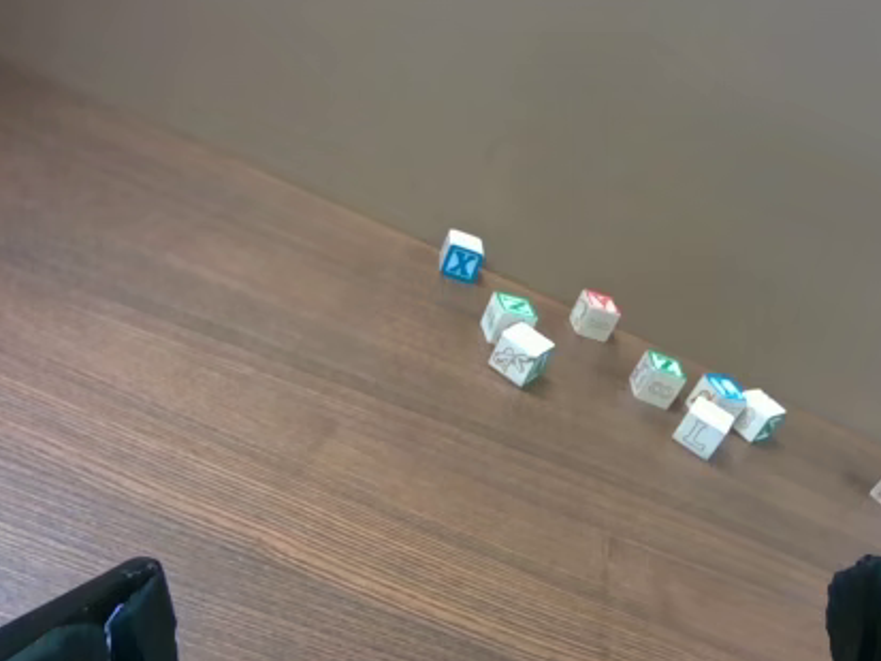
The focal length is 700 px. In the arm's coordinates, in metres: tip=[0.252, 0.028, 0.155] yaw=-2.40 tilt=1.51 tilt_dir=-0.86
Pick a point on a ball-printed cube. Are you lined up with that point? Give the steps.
Ball-printed cube: pixel (519, 359)
Going straight down, the gripper lands: below the image
Offset right in the image ≈ 0.069 m
Offset up in the image ≈ 0.343 m
Image right, in the arm's axes = (cos(yaw), sin(yaw)) = (cos(-2.40), sin(-2.40)) = (-0.737, -0.675)
Image up, in the arm's axes = (-sin(yaw), cos(yaw)) = (0.675, -0.737)
Move = offset right * image right + offset up * image up = 0.069 * (-0.737, -0.675) + 0.343 * (0.675, -0.737) = (0.181, -0.299) m
New position = tip + move = (0.252, 0.028) + (0.181, -0.299) = (0.433, -0.271) m
Distance to move = sqrt(0.181^2 + (-0.299)^2) = 0.350 m
Lined up (within 0.02 m)? 0.350 >= 0.02, so no
